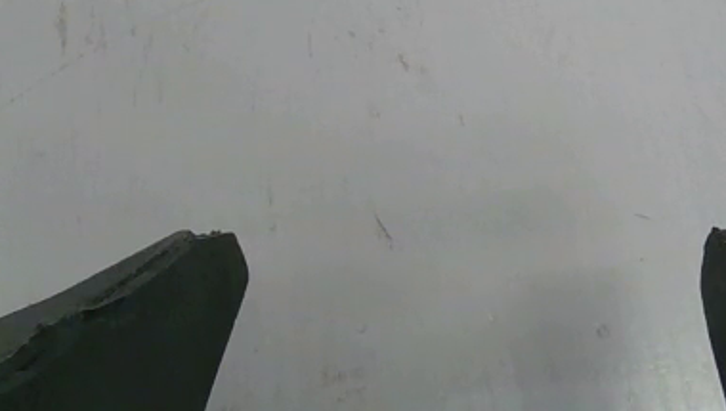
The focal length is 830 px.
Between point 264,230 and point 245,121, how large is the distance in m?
0.030

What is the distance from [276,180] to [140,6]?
65 mm

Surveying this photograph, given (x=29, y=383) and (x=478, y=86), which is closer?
(x=29, y=383)

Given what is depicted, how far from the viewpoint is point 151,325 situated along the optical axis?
12.1 cm

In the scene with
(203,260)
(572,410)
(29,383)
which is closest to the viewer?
(29,383)

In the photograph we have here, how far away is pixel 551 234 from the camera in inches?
8.03

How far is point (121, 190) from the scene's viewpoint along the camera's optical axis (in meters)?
0.219

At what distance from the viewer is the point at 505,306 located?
7.90 inches

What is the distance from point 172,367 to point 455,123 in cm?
10.9

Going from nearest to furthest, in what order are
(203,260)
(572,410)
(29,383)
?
1. (29,383)
2. (203,260)
3. (572,410)

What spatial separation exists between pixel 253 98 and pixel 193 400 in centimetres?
10.0

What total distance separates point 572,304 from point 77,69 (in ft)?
0.471

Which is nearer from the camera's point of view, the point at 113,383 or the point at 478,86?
the point at 113,383

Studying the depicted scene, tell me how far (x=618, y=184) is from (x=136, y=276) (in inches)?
5.06

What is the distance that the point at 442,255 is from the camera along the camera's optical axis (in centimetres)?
20.6

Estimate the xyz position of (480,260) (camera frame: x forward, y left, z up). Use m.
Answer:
(0.204, -0.029, -0.014)

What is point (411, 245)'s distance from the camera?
207mm

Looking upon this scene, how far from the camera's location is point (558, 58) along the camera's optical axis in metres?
0.216

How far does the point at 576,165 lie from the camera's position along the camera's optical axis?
0.208m

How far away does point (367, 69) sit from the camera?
22.1 cm

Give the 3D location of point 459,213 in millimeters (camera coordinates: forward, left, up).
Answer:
(208, -25, -2)

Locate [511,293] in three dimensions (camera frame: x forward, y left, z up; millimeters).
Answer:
(201, -36, -21)

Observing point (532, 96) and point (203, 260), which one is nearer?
point (203, 260)
